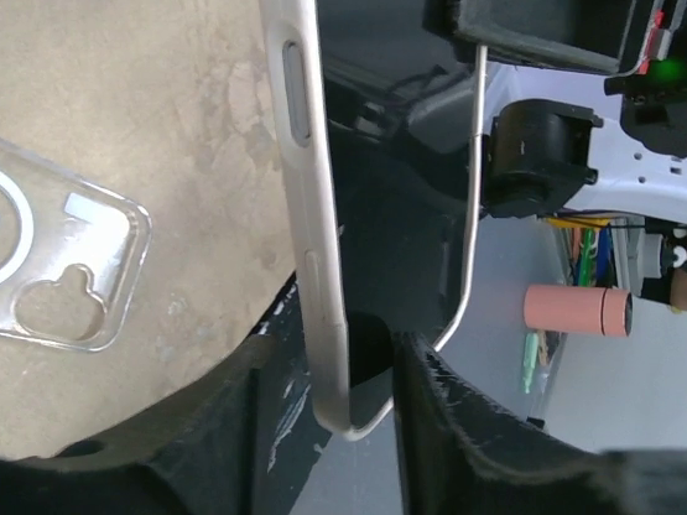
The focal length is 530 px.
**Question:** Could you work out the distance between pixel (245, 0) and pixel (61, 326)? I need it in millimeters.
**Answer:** Around 218 mm.

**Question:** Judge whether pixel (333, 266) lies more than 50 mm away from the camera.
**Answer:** Yes.

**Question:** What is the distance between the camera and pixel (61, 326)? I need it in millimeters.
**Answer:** About 249 mm from the camera.

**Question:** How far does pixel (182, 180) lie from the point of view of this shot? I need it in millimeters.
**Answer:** The camera is 298 mm from pixel (182, 180).

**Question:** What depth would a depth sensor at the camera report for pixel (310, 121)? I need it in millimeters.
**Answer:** 107 mm.

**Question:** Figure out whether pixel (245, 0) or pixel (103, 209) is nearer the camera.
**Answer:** Pixel (103, 209), I think.

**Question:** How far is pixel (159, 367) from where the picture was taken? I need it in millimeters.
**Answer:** It's 291 mm away.

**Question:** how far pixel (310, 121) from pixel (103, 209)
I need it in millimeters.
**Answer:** 190 mm

